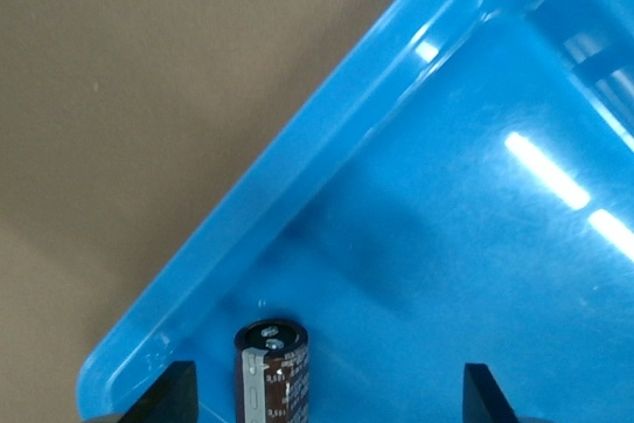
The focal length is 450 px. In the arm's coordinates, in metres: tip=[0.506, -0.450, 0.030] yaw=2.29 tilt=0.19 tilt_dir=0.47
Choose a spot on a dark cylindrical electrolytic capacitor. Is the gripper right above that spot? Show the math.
Dark cylindrical electrolytic capacitor: pixel (273, 397)
Spot straight below the gripper: (339, 334)
Gap right in the picture ≈ -0.025 m
Gap up in the picture ≈ -0.013 m
Picture right, in the arm's axes = (cos(yaw), sin(yaw)) = (cos(2.29), sin(2.29)) = (-0.659, 0.752)
Picture up, in the arm's axes = (-sin(yaw), cos(yaw)) = (-0.752, -0.659)
Move = gap right * picture right + gap up * picture up = -0.025 * (-0.659, 0.752) + (-0.013) * (-0.752, -0.659) = (0.026, -0.010) m
New position = tip + move = (0.506, -0.450) + (0.026, -0.010) = (0.532, -0.460) m
Length of the move = sqrt(0.026^2 + (-0.010)^2) = 0.028 m
Lined up (within 0.02 m)? 0.028 >= 0.02, so no
